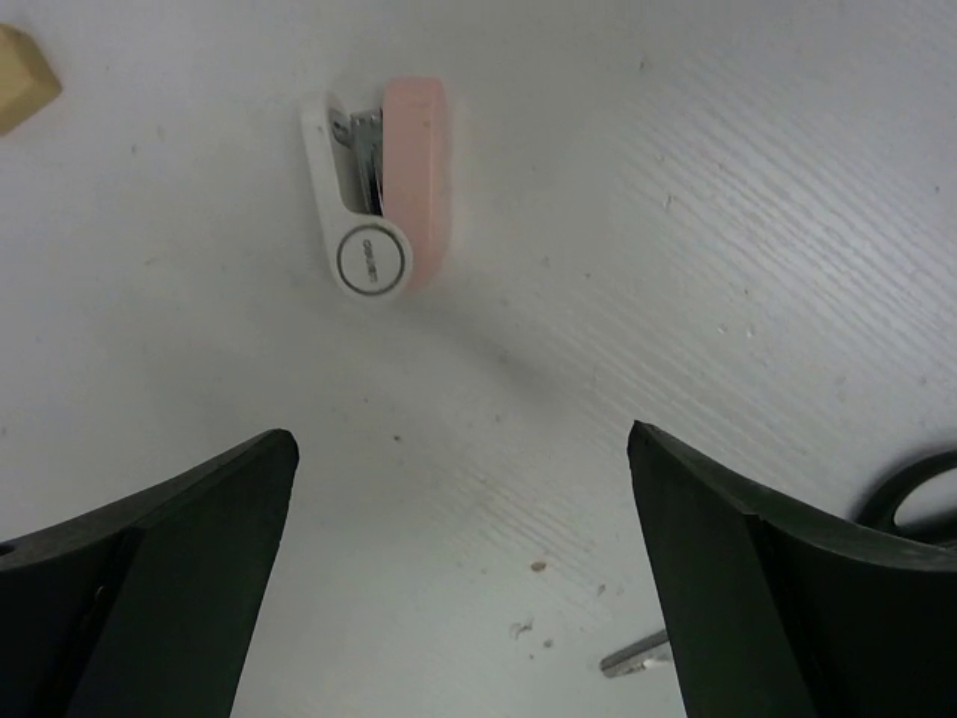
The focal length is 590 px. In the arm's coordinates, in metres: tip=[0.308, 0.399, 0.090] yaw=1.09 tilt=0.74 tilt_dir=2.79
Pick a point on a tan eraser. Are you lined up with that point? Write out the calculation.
Tan eraser: pixel (27, 81)
Going straight down, the gripper lands at: (486, 394)
Error right in the picture ≈ -0.150 m
Error up in the picture ≈ 0.107 m
Picture right, in the arm's axes = (cos(yaw), sin(yaw)) = (cos(1.09), sin(1.09)) = (0.462, 0.887)
Picture up, in the arm's axes = (-sin(yaw), cos(yaw)) = (-0.887, 0.462)
Move = error right × picture right + error up × picture up = -0.150 × (0.462, 0.887) + 0.107 × (-0.887, 0.462) = (-0.164, -0.084) m
New position = tip + move = (0.308, 0.399) + (-0.164, -0.084) = (0.144, 0.315) m
Distance to move = √((-0.164)² + (-0.084)²) = 0.184 m
Lined up (within 0.02 m)? 0.184 ≥ 0.02, so no
